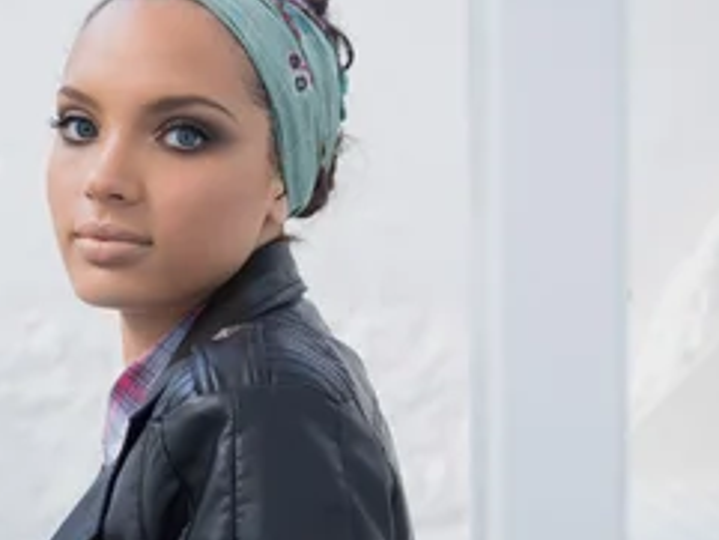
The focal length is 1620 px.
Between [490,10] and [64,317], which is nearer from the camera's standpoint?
[490,10]

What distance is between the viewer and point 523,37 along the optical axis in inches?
18.8

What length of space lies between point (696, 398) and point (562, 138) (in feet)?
3.89

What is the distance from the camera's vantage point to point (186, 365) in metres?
0.67

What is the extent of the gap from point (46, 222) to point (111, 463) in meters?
1.07

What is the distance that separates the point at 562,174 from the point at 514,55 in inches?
1.5

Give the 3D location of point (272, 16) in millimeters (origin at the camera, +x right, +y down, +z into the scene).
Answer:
(-39, -113, 732)

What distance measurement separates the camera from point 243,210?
0.71 metres

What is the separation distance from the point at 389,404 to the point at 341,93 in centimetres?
104

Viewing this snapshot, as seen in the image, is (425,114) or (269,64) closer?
(269,64)

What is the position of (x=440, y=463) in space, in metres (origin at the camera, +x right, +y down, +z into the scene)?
(0.09, 0.22, 1.80)

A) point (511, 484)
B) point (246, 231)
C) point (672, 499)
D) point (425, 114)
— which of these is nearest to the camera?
point (511, 484)

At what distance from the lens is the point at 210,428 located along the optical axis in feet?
2.05

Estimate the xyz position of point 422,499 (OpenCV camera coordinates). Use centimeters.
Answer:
(7, 26, 180)

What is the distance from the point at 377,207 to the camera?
1.80 m

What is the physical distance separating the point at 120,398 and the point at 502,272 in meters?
0.30

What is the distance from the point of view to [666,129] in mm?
1846

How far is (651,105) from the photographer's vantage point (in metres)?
1.84

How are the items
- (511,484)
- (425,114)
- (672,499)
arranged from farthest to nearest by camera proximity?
(425,114), (672,499), (511,484)

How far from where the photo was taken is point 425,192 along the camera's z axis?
1.80 m

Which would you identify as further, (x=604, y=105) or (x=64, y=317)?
(x=64, y=317)

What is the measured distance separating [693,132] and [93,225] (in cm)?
126

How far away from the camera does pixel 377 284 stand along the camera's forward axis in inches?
70.9
